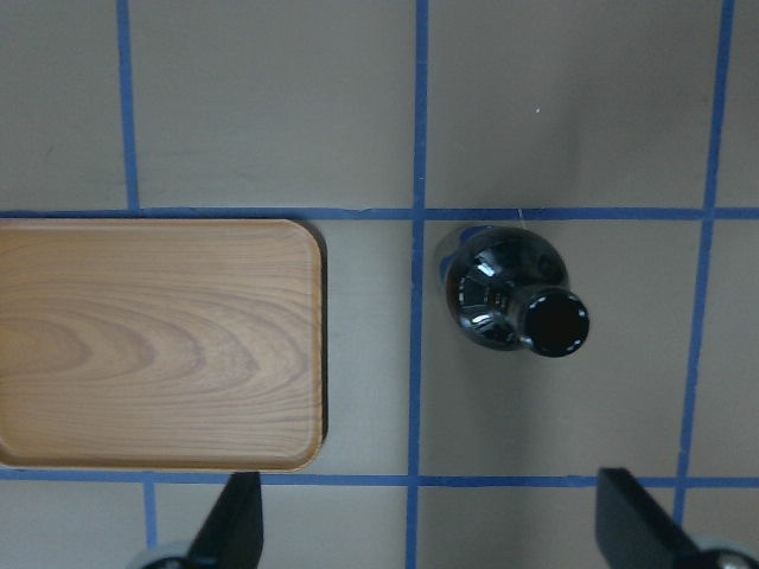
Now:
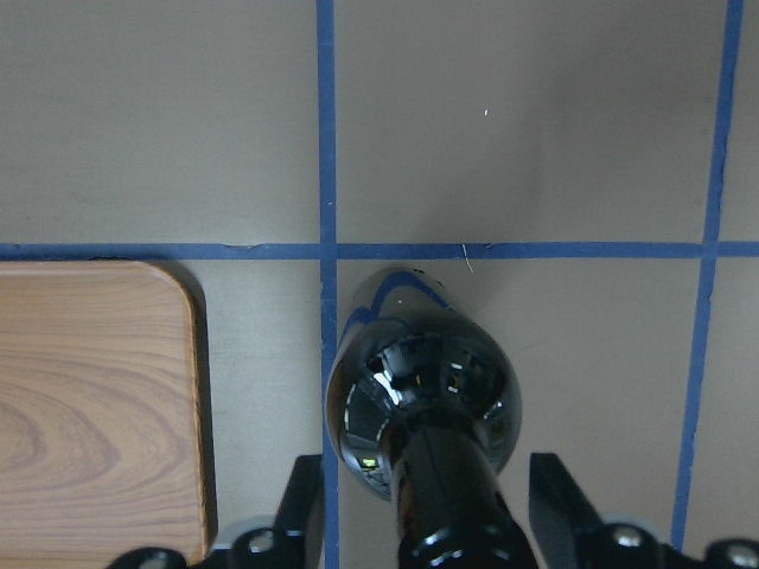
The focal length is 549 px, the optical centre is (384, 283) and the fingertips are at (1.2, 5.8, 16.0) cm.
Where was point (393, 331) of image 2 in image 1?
[484, 242]
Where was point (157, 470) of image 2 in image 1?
[286, 378]
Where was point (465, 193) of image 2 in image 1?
[521, 171]
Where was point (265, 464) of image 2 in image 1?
[367, 374]
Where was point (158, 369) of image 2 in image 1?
[291, 301]
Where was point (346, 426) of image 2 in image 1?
[462, 302]
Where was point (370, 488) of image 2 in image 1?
[477, 338]
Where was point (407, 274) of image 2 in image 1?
[480, 227]
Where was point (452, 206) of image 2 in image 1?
[511, 180]
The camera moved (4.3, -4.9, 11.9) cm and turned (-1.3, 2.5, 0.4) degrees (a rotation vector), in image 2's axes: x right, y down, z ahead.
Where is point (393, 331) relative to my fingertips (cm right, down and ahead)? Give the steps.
In image 1: (484, 242)
Lens distortion: small
Without the rotation = (484, 242) rotated by (1.3, -2.5, -0.4) degrees = (459, 229)
Disparity in y = 229 − 331 = -102 px
Pixels from centre = 229 − 283 = -54 px
Depth = (focal length × move down − pixels from centre × move ahead) ÷ disparity = (549 × (-4.9) − (-54) × 11.9) ÷ (-102) = (-2690.1 − (-642.6)) ÷ (-102) = -2047.5 ÷ (-102) = 20.1 cm
Right of the camera = (x − centre x) × depth ÷ focal length = (393 − 384) × 20.1 ÷ 549 = 0.3 cm
Down from the camera = (y − centre y) × depth ÷ focal length = (331 − 283) × 20.1 ÷ 549 = 1.8 cm
Offset = (right, down, depth) − fingertips = (0.3, 1.8, 20.1) − (1.2, 5.8, 16.0) = (-0.9, -4.0, 4.1) cm
Between the fingers? no
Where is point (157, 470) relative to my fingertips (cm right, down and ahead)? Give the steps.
In image 1: (286, 378)
Lens distortion: small
Without the rotation = (286, 378) rotated by (1.3, -2.5, -0.4) degrees = (262, 367)
Disparity in x = 262 − 157 = 105 px
Pixels from centre = 262 − 384 = -122 px
Depth = (focal length × move right − pixels from centre × move ahead) ÷ disparity = (549 × 4.3 − (-122) × 11.9) ÷ 105 = (2360.7 − (-1451.8)) ÷ 105 = 3812.5 ÷ 105 = 36.3 cm
Right of the camera = (x − centre x) × depth ÷ focal length = (157 − 384) × 36.3 ÷ 549 = -15.0 cm
Down from the camera = (y − centre y) × depth ÷ focal length = (470 − 283) × 36.3 ÷ 549 = 12.4 cm
Offset = (right, down, depth) − fingertips = (-15.0, 12.4, 36.3) − (1.2, 5.8, 16.0) = (-16.2, 6.6, 20.3) cm
Between the fingers? no
